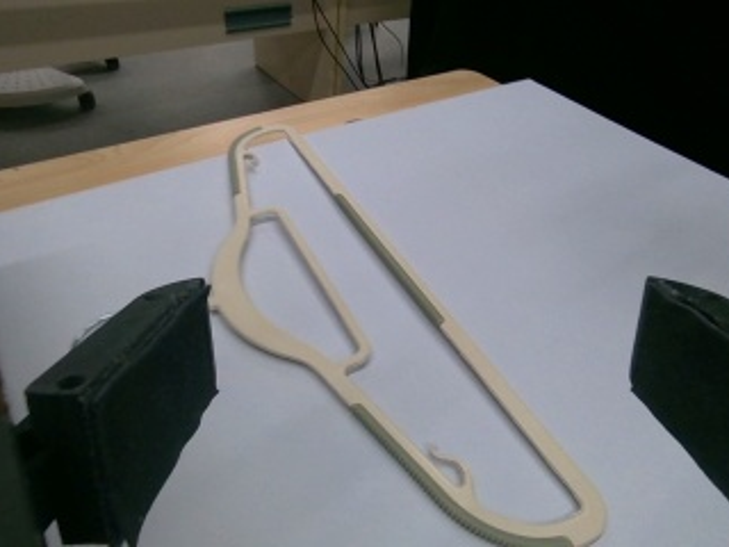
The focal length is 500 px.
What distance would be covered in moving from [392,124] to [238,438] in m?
0.37

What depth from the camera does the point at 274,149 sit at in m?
0.45

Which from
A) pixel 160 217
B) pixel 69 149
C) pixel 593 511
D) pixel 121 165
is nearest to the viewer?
pixel 593 511

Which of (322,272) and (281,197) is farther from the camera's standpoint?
(281,197)

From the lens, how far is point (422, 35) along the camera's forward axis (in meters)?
1.47

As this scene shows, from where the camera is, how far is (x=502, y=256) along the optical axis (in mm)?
369

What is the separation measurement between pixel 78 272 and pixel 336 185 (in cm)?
19.8

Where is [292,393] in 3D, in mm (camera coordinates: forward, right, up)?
(269, -39, -65)

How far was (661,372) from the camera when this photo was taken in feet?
0.28

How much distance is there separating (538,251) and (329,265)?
6.38 inches

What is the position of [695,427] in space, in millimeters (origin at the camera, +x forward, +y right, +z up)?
(79, 54, -25)

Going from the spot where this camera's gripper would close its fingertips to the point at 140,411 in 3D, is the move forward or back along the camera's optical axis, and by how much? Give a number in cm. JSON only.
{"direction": "back", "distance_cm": 4.4}

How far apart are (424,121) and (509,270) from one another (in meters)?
0.23

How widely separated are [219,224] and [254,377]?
0.463ft

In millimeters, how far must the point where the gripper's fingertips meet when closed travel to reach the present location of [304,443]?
162

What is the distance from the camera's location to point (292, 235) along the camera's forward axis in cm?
36.4

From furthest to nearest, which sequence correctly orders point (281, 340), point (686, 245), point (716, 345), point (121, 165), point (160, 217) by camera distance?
point (121, 165), point (686, 245), point (160, 217), point (281, 340), point (716, 345)

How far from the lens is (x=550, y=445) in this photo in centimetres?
25.7

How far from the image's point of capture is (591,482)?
0.806 ft

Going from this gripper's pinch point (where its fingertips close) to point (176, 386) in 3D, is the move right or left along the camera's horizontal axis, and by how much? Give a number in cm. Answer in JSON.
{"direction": "left", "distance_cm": 4.1}

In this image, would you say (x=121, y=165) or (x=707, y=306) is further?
(x=121, y=165)

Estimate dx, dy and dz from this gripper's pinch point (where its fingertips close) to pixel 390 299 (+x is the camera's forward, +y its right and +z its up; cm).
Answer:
(21.4, 0.6, -1.0)

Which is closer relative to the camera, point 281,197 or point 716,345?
point 716,345

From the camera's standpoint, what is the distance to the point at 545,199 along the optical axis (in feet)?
1.42

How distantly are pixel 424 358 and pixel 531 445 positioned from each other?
7.5 centimetres

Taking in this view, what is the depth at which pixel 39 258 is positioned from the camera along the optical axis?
1.074 ft

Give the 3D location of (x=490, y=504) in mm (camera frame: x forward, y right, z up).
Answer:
(233, 60, -110)
